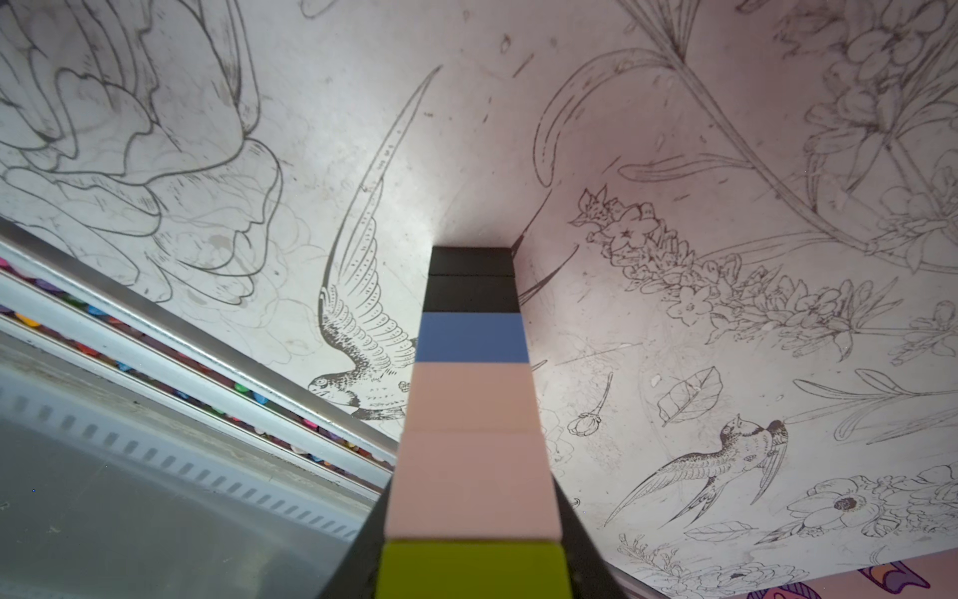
Operator: How far apart are the fingertips and the lime studded plastic brick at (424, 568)?
Robot: Around 4.1 centimetres to the lime studded plastic brick.
